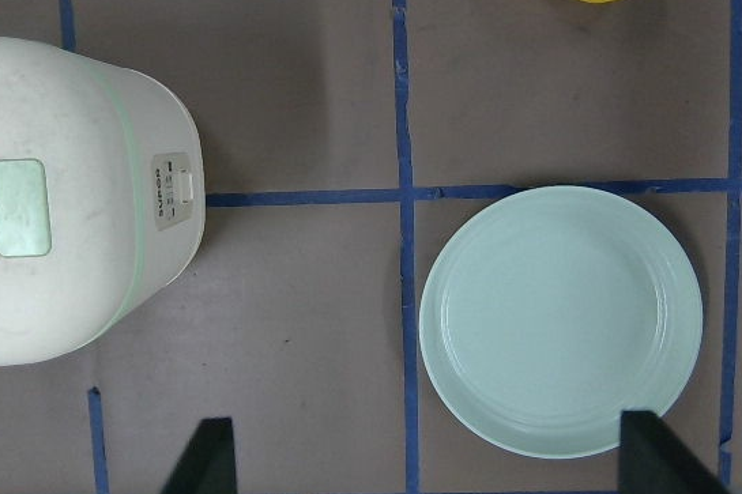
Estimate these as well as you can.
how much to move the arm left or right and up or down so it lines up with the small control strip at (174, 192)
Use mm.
132 millimetres to the left, 42 millimetres up

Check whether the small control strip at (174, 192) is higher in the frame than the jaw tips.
yes

